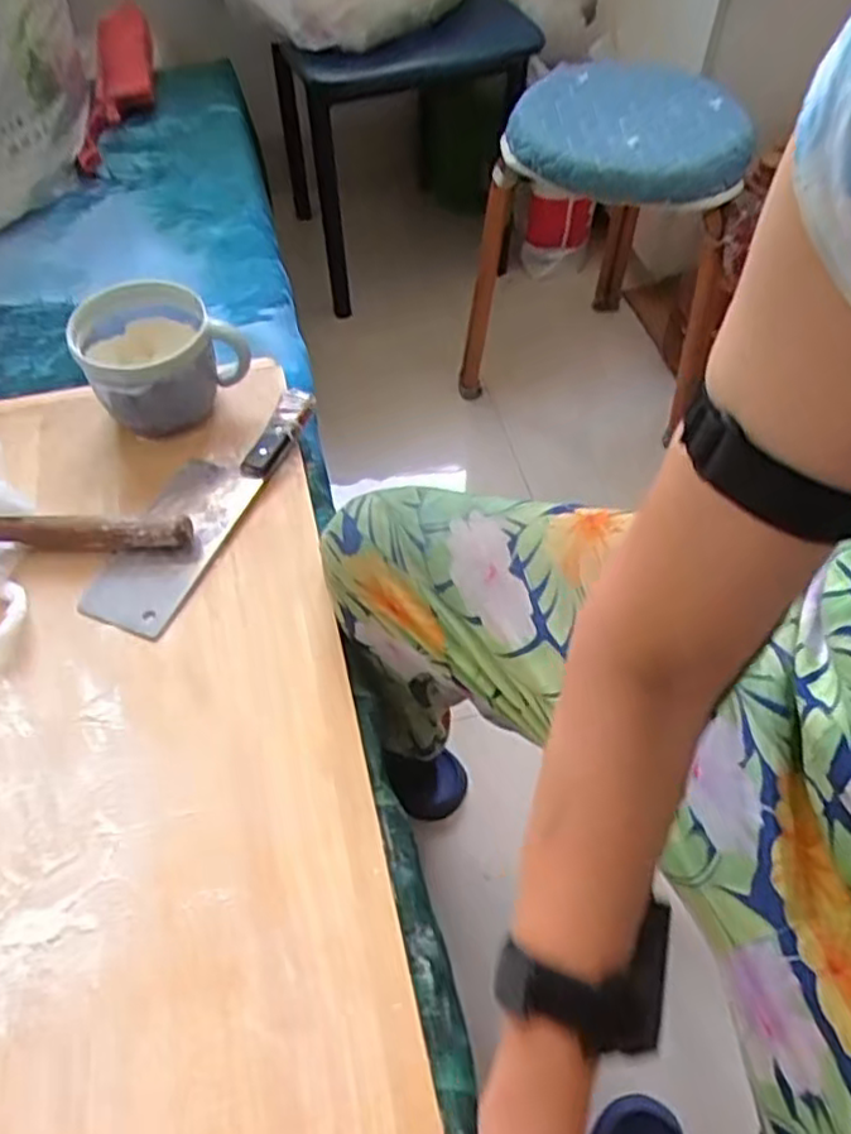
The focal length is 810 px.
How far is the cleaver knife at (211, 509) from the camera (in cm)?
69.4
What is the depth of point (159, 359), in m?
0.69
